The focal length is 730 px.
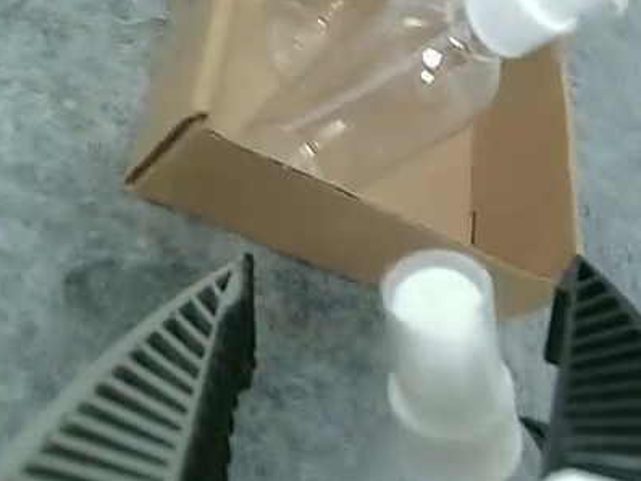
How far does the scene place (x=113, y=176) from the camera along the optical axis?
0.817 ft

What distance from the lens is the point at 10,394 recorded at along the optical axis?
0.684 feet

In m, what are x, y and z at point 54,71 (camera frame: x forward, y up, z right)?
(0.252, 0.058, -0.091)

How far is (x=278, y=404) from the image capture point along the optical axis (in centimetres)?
24.8

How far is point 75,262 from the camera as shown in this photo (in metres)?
0.231

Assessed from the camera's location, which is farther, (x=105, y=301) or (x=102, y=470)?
(x=105, y=301)

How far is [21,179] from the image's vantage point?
0.232 m

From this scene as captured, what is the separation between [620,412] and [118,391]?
6.3 cm

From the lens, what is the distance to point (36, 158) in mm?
237

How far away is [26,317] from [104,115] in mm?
76

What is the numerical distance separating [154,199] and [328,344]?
0.266ft

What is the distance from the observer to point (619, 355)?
0.317 feet

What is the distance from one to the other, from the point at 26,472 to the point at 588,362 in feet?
0.232

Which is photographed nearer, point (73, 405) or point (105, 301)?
point (73, 405)

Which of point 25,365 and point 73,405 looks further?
point 25,365

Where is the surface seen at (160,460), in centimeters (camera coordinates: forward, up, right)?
(8.9, -2.6, -1.9)

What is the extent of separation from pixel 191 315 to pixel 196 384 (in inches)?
0.65

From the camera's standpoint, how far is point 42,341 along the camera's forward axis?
218mm

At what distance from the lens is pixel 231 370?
0.371ft

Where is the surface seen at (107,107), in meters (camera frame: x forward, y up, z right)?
(0.257, 0.047, -0.075)

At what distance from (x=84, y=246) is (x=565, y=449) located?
18.2cm
